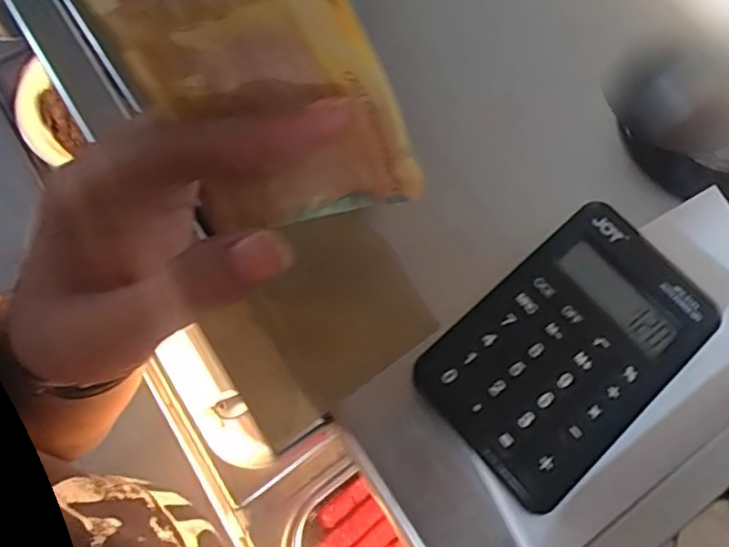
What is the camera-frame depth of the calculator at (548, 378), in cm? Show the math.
Opposite edges: (470, 448), (665, 256)
Real size across the line of sight ≈ 9.2 cm
Apparent size = sqrt((665 - 470)^2 + (448 - 256)^2) = 274 px
Focal length ≈ 610 px
Distance = focal length * real size / apparent size = 610 * 9.2 / 274 = 20.5 cm
